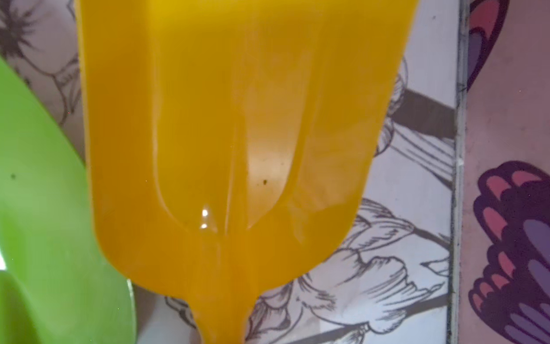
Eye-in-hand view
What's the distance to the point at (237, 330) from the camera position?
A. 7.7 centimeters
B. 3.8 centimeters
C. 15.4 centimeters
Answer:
A
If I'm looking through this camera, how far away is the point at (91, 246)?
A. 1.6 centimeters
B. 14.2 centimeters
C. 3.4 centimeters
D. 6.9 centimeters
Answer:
D
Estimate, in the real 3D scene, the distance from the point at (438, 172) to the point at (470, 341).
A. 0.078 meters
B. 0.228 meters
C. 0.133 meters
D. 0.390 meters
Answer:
C
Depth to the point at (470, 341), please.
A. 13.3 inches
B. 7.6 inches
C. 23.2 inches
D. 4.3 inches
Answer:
B
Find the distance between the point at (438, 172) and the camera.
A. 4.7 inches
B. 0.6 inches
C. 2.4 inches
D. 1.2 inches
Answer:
A
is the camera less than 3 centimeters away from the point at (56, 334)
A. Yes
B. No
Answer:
B
